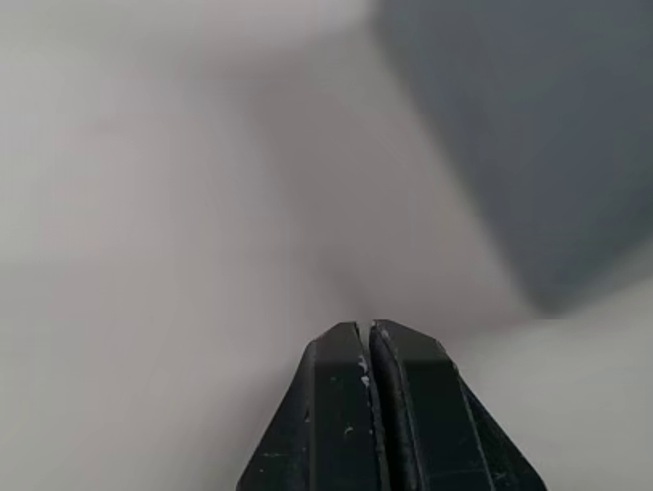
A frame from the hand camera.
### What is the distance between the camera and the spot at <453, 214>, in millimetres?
Approximately 111 millimetres.

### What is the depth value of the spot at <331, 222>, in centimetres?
Approximately 11.1 centimetres.

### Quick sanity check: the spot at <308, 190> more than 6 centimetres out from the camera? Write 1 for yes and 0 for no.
1

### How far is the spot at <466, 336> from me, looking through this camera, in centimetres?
Approximately 10.2 centimetres.

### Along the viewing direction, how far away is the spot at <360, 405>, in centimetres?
Approximately 6.9 centimetres.

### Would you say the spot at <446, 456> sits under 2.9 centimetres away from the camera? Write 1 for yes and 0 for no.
0

